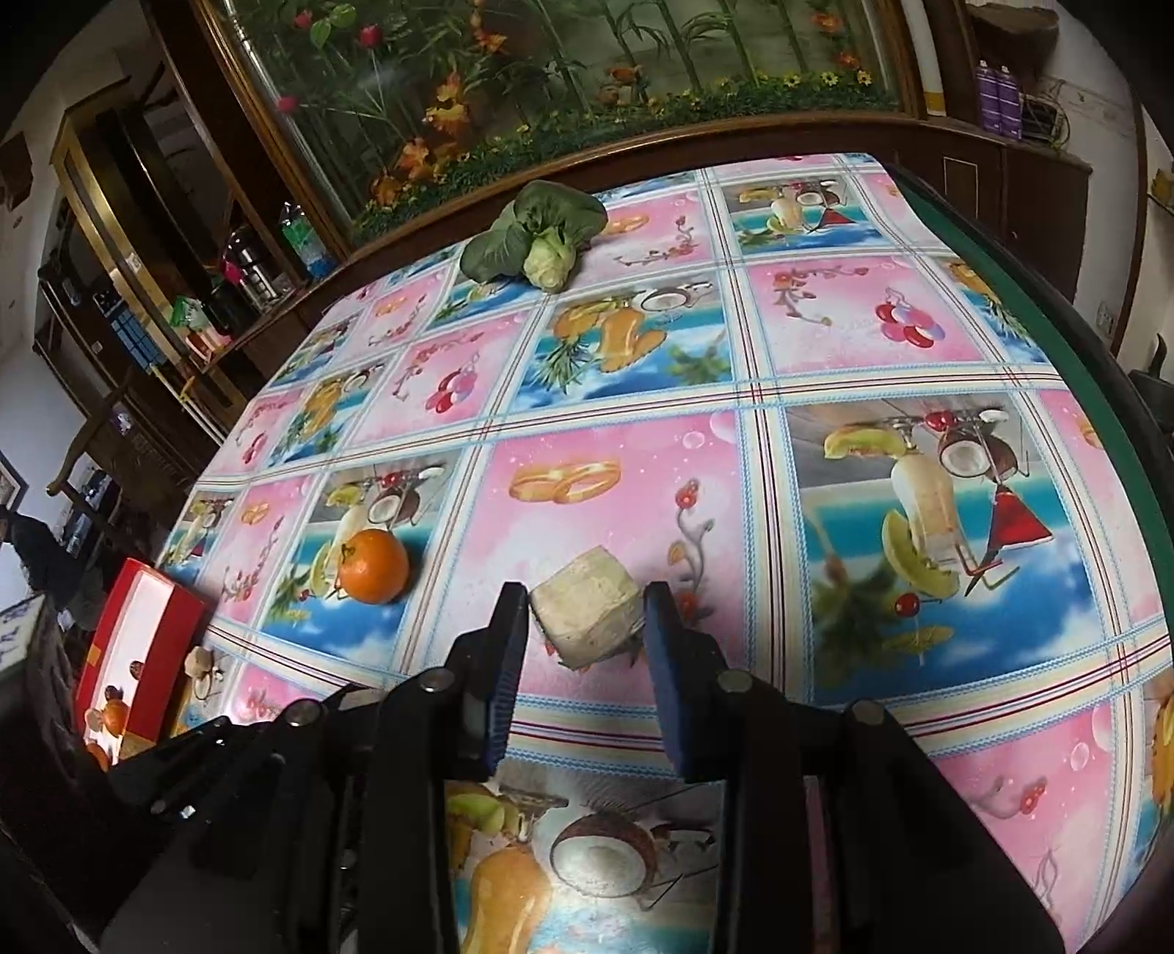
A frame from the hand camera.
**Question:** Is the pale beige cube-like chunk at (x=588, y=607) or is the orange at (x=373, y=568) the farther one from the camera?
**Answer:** orange

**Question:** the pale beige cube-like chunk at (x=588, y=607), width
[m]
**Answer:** 0.026

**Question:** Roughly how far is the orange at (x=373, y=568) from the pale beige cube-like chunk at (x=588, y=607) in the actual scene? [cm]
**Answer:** 11.6

